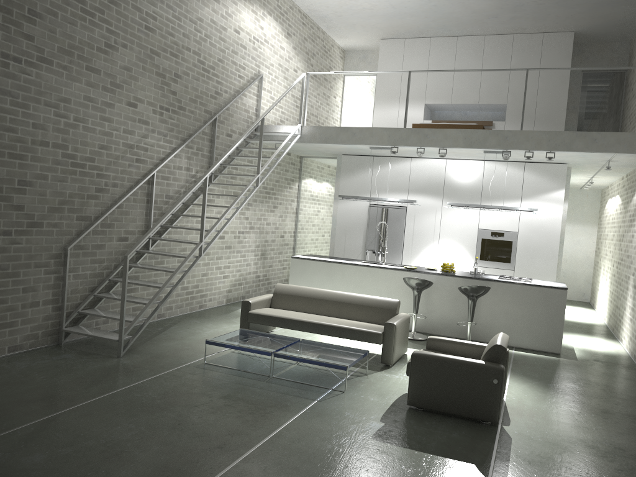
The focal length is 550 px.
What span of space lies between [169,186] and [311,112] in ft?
17.8

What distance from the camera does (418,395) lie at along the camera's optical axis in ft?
16.8

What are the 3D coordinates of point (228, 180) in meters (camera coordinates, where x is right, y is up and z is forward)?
(-1.55, 1.00, 9.50)

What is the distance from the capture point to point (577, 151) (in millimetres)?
8254

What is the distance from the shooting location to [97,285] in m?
6.87

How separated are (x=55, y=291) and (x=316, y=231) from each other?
21.7 ft

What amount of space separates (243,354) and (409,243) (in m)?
5.10

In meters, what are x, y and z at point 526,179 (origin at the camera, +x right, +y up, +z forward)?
(3.76, 1.07, 9.91)

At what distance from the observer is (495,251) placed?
1012 cm

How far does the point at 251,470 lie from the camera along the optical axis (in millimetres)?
3688

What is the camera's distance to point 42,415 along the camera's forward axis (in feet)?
14.1

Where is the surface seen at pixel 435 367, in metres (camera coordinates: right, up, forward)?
(1.08, -1.19, 5.04)

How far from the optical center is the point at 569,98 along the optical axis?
1231cm

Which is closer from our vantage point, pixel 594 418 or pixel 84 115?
pixel 594 418

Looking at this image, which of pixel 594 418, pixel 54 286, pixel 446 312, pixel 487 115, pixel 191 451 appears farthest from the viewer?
pixel 487 115

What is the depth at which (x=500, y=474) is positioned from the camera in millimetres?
3943

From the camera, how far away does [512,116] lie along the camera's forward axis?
11990 mm

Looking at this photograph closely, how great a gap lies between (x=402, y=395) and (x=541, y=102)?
865cm

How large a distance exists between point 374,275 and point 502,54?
6355mm

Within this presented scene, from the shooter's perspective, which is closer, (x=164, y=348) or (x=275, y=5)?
(x=164, y=348)

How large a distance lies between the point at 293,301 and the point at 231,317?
1.52m

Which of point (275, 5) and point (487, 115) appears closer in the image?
point (275, 5)

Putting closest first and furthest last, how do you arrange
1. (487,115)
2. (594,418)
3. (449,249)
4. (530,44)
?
(594,418) < (449,249) < (530,44) < (487,115)
